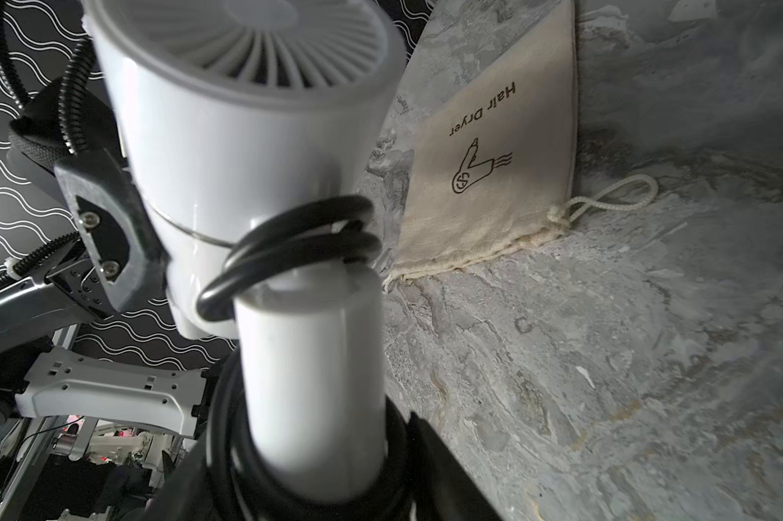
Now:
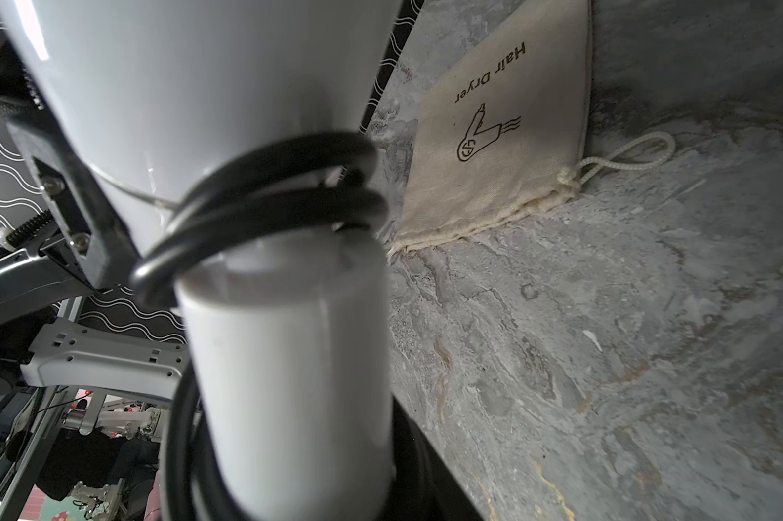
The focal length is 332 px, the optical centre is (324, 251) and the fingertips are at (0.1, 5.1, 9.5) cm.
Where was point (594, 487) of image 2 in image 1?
out of view
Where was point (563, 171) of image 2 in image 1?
[552, 210]
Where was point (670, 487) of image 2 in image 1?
out of view
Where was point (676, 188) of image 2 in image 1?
[659, 229]
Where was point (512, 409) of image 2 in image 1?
[508, 444]
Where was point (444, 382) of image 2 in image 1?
[441, 414]
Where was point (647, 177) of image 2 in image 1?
[632, 218]
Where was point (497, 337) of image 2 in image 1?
[492, 370]
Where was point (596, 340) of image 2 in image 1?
[588, 377]
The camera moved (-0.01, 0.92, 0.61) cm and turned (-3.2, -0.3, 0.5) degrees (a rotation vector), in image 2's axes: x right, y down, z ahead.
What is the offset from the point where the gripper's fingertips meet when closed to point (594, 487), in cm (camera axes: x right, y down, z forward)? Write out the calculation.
Same point in image 1: out of view, so can't triangulate
Depth by eye ≈ 17.8 cm
Right of the camera ≈ 14.6 cm
Down from the camera ≈ 11.9 cm
Offset = (right, down, depth) − fingertips = (14.6, 11.9, 17.8) − (0.1, 5.1, 9.5) = (14.5, 6.8, 8.3) cm
Would the fingertips close on that exact spot? no
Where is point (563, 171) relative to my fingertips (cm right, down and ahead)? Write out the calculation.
Same point in image 1: (552, 210)
Lens distortion: small, but non-square pixels can throw off triangulation
Depth by eye ≈ 24.7 cm
Right of the camera ≈ 17.9 cm
Down from the camera ≈ -5.6 cm
Offset = (right, down, depth) − fingertips = (17.9, -5.6, 24.7) − (0.1, 5.1, 9.5) = (17.8, -10.7, 15.2) cm
Would the fingertips close on that exact spot? no
